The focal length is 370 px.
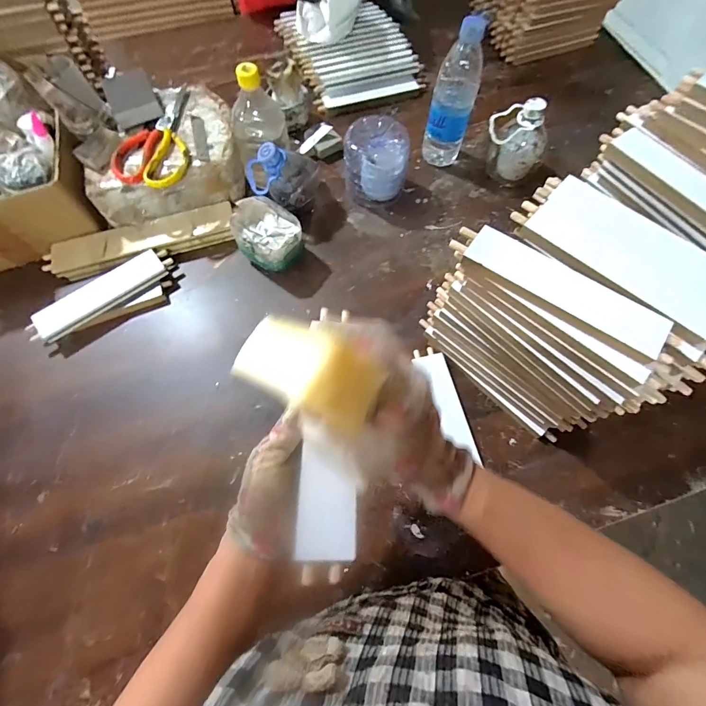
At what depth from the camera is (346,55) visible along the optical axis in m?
0.73

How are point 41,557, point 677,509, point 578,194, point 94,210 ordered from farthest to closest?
point 677,509 > point 94,210 > point 41,557 > point 578,194

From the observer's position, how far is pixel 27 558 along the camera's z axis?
0.45 m

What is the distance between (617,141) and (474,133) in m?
0.31

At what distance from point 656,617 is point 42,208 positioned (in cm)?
80.0

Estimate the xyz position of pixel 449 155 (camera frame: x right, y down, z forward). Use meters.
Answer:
(0.174, -0.354, 0.671)

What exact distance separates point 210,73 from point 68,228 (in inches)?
18.56

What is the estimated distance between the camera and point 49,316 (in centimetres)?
53.8

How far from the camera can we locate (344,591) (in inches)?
16.82

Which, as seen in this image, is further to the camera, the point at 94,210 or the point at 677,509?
the point at 677,509

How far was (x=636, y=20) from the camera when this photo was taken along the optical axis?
1.22 metres

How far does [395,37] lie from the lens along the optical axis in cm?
74.3

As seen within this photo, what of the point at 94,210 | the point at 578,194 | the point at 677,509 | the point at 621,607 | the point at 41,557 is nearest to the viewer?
the point at 621,607

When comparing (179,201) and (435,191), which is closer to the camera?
(179,201)

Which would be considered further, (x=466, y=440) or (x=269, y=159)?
(x=269, y=159)

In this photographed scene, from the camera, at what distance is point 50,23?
581mm

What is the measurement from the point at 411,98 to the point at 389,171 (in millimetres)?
260

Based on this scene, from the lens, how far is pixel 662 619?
0.24 meters

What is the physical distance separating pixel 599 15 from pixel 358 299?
76.6 centimetres

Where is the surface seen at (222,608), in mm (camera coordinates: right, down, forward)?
(-97, 191, 280)

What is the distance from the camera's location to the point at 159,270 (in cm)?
57.2

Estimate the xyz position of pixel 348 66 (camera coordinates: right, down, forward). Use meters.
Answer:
(-0.009, -0.552, 0.721)

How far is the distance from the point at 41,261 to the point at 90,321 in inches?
5.69
